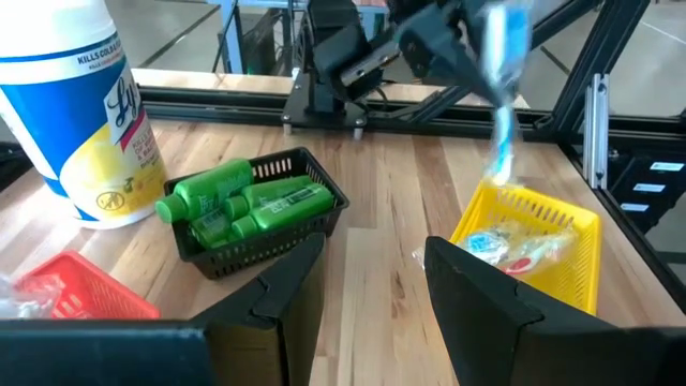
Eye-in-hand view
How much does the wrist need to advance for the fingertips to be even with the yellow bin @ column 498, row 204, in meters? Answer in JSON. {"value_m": 0.251}
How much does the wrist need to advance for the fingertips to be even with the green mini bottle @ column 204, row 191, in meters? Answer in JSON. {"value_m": 0.200}
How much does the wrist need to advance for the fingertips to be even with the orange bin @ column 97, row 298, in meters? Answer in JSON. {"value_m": 0.142}
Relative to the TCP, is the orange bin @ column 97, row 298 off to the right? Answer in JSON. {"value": false}
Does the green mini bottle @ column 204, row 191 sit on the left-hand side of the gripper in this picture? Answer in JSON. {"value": true}
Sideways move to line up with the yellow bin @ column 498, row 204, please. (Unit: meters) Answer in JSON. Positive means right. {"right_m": 0.154}
